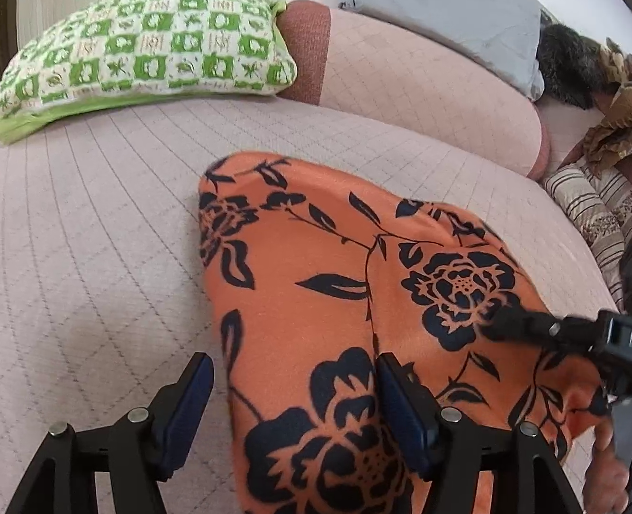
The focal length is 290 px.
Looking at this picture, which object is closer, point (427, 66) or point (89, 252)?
point (89, 252)

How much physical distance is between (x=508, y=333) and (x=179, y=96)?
47.7 cm

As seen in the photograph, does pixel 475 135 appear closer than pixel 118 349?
No

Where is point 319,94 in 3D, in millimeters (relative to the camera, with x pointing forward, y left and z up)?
(508, -12, 320)

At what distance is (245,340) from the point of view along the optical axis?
11.0cm

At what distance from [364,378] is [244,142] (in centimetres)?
31.1

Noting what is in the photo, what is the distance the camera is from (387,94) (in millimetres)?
515

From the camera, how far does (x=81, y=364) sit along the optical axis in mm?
122

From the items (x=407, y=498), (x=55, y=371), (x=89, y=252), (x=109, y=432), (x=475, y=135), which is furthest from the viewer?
(x=475, y=135)

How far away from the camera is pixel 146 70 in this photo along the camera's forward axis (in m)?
0.287

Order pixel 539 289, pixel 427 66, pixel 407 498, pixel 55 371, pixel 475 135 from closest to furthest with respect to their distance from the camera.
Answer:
pixel 407 498, pixel 55 371, pixel 539 289, pixel 427 66, pixel 475 135

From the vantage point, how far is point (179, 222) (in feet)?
0.715

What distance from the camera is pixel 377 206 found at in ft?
0.673

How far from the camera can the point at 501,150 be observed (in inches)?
23.78

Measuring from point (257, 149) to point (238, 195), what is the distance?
0.544ft

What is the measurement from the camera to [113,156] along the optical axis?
0.260 meters

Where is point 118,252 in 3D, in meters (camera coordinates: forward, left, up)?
(0.182, 0.148, 0.006)

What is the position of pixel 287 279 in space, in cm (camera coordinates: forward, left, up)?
(12.9, 1.2, -1.0)

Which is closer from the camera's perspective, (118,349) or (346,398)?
(346,398)

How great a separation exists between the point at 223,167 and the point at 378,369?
17.2cm

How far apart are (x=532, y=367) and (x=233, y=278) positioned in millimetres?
175

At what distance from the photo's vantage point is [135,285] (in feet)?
0.557

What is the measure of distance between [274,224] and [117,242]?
13.4cm
